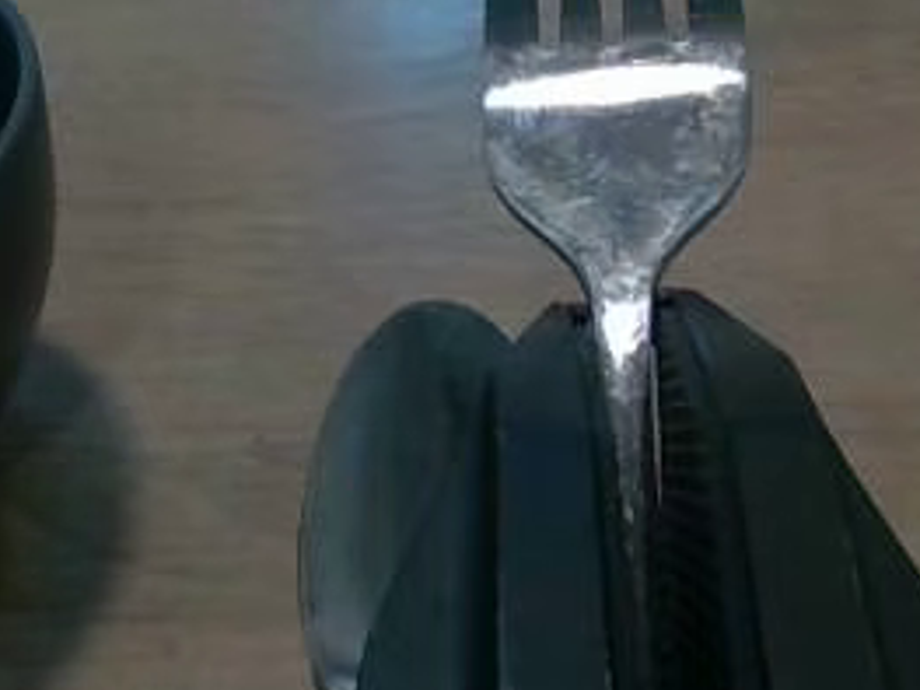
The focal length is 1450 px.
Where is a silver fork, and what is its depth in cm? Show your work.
Location: (617, 138)
Edge pixels: (487, 145), (746, 145)
Size in pixels = 746 - 487 = 259 px
Real size ≈ 2.1 cm
Depth = focal length * real size / size in pixels = 1450 * 2.1 / 259 = 11.8 cm
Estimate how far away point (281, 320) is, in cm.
24.9
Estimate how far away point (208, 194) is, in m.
0.28
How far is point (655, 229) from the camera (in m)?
0.11
